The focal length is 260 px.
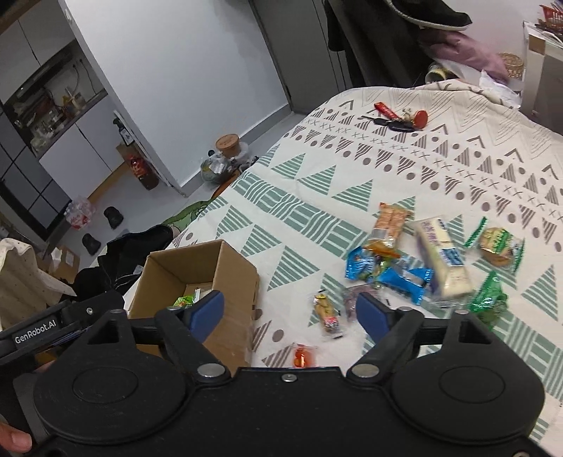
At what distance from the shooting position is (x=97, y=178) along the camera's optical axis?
1.93 meters

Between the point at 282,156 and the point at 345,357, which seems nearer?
the point at 345,357

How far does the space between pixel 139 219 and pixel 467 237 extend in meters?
1.66

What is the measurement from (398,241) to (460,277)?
0.348 ft

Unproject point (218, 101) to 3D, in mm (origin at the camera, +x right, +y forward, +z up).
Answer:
(-392, 1305, 722)

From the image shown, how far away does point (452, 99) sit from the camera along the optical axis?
442 millimetres

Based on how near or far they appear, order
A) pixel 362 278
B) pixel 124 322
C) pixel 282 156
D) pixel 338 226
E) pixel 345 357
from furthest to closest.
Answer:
pixel 282 156 > pixel 338 226 > pixel 362 278 > pixel 345 357 > pixel 124 322

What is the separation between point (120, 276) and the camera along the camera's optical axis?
866 millimetres

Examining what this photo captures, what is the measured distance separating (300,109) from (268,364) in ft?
5.41

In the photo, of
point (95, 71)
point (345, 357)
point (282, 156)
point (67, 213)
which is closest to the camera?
point (345, 357)

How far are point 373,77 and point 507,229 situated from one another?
585mm

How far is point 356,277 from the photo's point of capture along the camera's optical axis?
1.032 feet

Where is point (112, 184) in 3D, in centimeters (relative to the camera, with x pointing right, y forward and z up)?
(-163.7, 201.4, 43.0)

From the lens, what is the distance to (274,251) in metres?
0.40

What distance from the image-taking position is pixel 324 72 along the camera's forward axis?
48.86 inches

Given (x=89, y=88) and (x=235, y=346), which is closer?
(x=235, y=346)

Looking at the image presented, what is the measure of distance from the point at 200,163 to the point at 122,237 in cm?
63.2

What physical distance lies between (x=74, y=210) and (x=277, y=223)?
2151mm

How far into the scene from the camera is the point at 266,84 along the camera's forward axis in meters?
1.45

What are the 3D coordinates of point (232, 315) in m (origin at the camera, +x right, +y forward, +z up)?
(-0.064, 0.282, -0.096)

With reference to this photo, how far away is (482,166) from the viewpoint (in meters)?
0.35

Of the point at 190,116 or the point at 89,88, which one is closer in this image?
the point at 190,116

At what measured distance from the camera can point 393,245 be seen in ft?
0.98
